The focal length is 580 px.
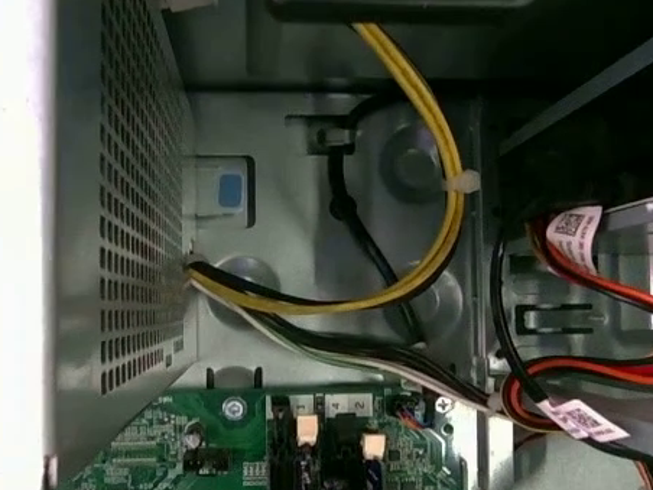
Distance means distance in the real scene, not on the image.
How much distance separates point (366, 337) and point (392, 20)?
0.502 feet

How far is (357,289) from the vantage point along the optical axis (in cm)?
21.2

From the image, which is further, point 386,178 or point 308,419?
point 386,178

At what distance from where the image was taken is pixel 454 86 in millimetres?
215

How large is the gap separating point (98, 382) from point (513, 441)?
178 mm

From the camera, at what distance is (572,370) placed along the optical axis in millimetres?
163

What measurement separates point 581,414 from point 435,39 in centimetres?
11.2

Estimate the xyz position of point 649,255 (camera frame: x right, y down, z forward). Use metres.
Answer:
(0.121, 0.004, 0.225)

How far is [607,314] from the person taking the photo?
0.714ft

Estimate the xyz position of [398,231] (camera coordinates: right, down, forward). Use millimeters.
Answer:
(26, -4, 217)

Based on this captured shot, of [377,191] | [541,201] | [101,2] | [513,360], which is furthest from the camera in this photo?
[377,191]

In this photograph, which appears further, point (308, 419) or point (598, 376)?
point (308, 419)

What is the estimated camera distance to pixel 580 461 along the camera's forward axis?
0.221 meters

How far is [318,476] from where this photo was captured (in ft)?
0.608

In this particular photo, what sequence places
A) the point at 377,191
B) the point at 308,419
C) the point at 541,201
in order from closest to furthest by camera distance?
the point at 541,201 < the point at 308,419 < the point at 377,191

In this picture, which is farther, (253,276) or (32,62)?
(253,276)

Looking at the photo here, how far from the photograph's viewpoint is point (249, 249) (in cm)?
20.9

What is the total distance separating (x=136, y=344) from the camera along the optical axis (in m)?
0.096

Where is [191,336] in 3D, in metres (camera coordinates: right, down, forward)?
(-0.044, 0.030, 0.182)

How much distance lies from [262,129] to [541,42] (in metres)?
0.095

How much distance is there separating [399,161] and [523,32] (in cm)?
6.3

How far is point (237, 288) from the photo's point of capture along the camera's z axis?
0.177 m

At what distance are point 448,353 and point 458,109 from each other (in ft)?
0.296
